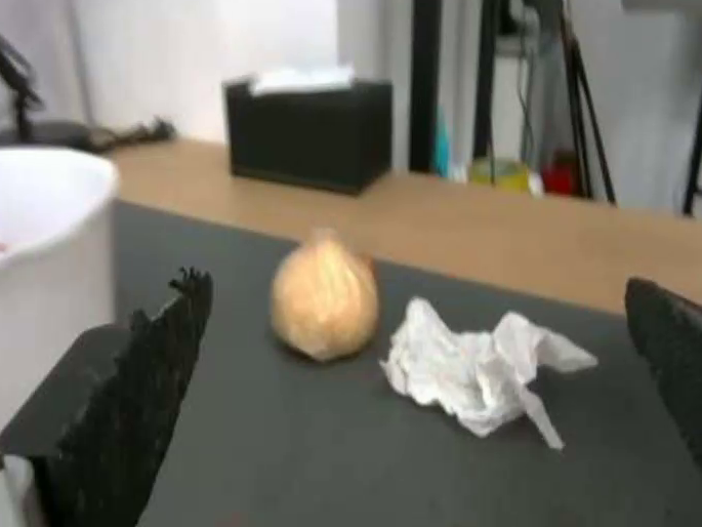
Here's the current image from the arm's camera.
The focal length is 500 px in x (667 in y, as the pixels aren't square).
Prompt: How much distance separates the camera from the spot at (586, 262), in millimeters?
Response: approximately 481 millimetres

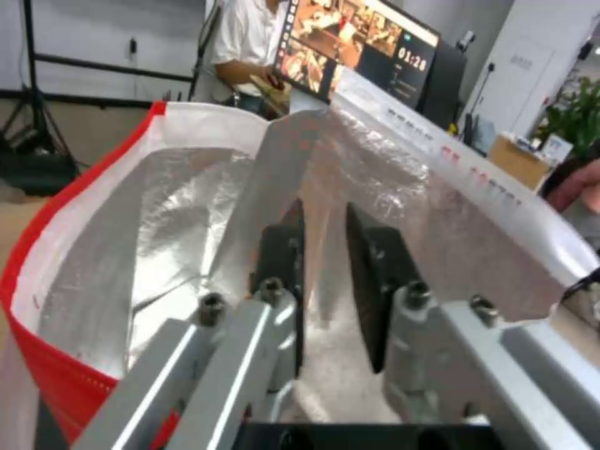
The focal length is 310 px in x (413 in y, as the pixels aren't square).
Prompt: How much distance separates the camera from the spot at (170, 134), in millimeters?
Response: approximately 221 millimetres

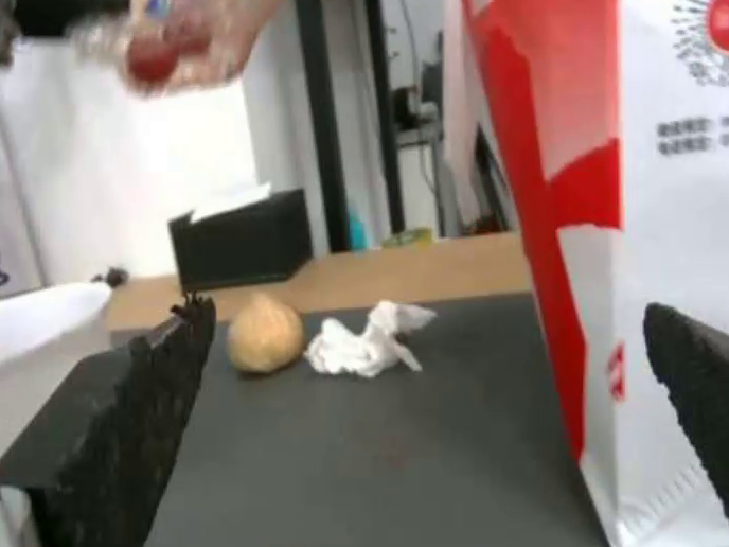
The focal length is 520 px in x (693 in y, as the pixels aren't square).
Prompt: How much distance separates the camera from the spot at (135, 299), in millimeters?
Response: approximately 942 millimetres

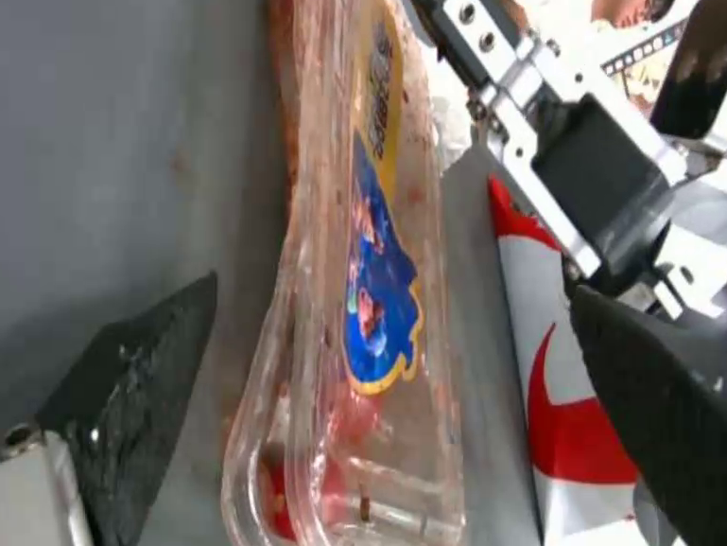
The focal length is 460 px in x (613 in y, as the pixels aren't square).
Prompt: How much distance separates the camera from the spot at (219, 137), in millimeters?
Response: approximately 148 millimetres

